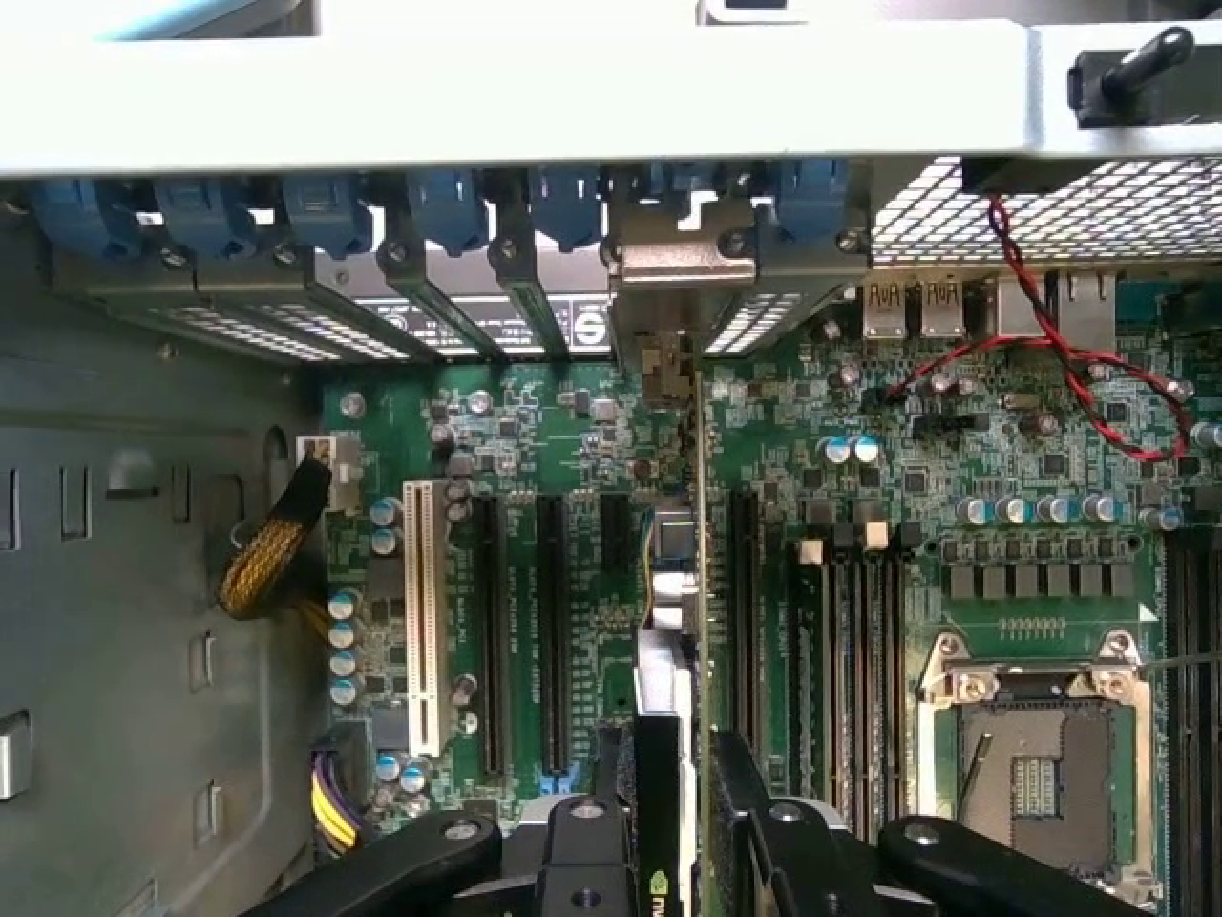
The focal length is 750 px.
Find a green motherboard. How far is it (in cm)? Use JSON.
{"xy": [915, 459], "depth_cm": 24.5}
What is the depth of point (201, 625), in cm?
18.6
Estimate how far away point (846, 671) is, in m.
0.244
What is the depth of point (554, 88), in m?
0.093
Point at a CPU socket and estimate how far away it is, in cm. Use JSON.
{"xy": [1032, 767], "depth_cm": 24.4}
